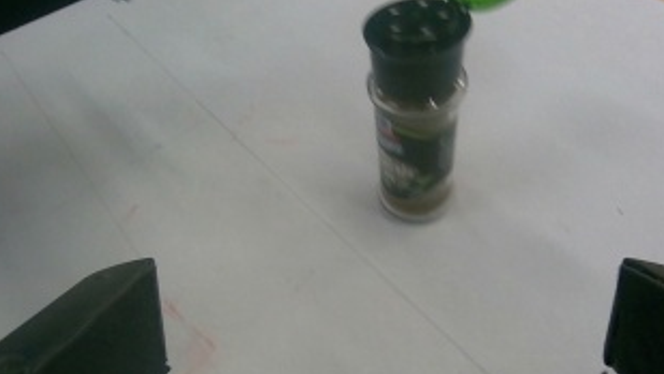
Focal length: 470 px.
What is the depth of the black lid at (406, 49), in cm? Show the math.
Actual span ≈ 3.3 cm
Edges: (370, 49), (460, 49)
Apparent span = 460 - 370 = 90 px
Depth = focal length * actual span / apparent span = 470 * 3.3 / 90 = 17.2 cm
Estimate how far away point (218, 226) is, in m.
0.27
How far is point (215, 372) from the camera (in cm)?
22.0
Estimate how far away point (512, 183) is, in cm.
26.1
